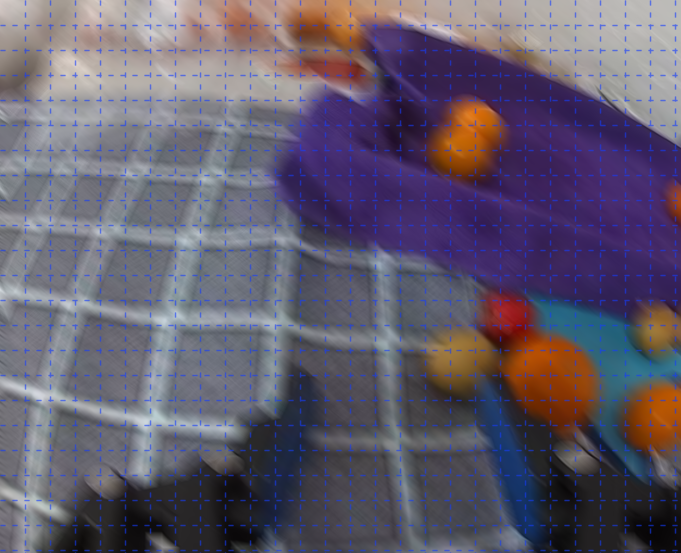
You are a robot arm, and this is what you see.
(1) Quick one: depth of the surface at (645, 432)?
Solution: Close to 4.7 inches.
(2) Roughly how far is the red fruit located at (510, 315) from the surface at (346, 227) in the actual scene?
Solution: My estimate is 3.1 inches.
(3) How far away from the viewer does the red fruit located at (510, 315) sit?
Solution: 5.7 inches.
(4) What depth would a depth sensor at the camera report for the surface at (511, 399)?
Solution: Roughly 3.6 inches from the viewpoint.
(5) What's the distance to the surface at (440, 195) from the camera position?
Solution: It's roughly 6.2 inches from the lens.
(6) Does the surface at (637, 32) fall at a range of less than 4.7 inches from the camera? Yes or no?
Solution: no
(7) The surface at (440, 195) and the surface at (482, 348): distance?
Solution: roughly 2.5 inches
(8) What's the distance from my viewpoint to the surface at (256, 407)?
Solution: About 4.9 inches.
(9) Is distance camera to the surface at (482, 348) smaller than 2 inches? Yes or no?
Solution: no
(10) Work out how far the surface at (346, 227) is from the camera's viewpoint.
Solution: Its depth is about 6.9 inches.
